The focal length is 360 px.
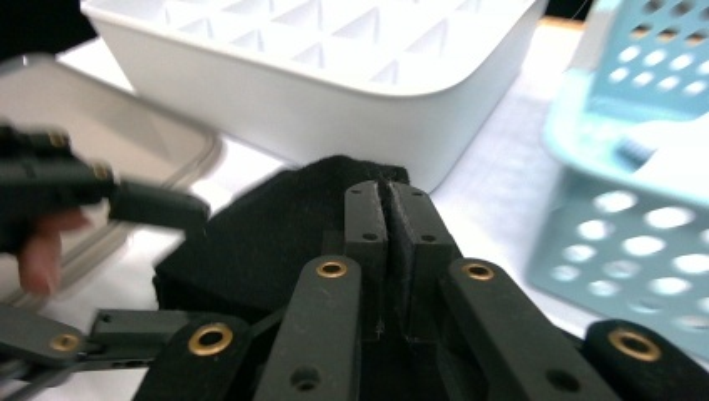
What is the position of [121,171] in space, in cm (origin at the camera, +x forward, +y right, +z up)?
(25.4, -16.4, 2.1)

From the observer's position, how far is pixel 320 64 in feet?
0.867

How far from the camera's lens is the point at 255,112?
22.6 cm

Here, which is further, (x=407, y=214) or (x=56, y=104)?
(x=56, y=104)

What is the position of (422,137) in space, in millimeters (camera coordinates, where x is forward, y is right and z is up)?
(177, 33, 30)

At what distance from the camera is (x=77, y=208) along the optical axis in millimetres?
145

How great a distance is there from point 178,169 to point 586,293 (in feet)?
0.816

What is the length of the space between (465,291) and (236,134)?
0.235m

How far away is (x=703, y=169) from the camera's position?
203mm

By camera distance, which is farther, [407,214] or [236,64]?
[236,64]

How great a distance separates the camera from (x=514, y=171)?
23.1cm

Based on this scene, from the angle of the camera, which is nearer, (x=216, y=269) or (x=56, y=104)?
(x=216, y=269)

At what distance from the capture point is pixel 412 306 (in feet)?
0.249

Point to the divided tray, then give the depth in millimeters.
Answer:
(335,101), 177 millimeters

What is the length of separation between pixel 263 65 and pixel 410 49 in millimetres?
106

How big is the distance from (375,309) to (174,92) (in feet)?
0.871

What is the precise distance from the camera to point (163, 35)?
227 millimetres

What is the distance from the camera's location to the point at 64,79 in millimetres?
356
